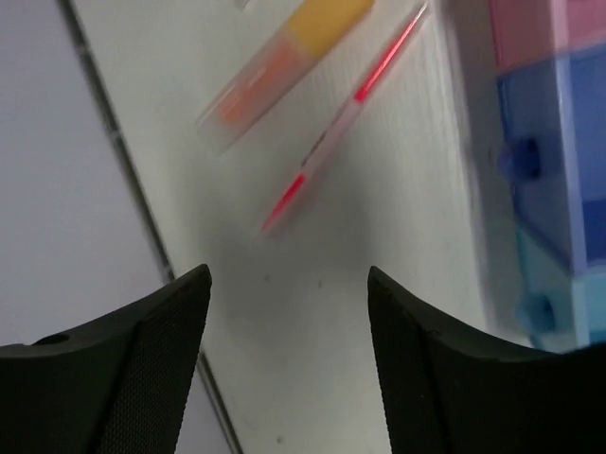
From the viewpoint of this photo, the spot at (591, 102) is 17.0 centimeters away.
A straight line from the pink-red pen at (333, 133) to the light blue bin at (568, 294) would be 13.2 centimeters long.
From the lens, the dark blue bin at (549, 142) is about 12.9 centimeters away.
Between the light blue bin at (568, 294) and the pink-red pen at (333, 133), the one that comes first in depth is the light blue bin.
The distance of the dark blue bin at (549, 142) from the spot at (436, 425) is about 10.8 centimeters.
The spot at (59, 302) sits 29.4 centimeters from the camera.
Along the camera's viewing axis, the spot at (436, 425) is 7.3 centimeters out.
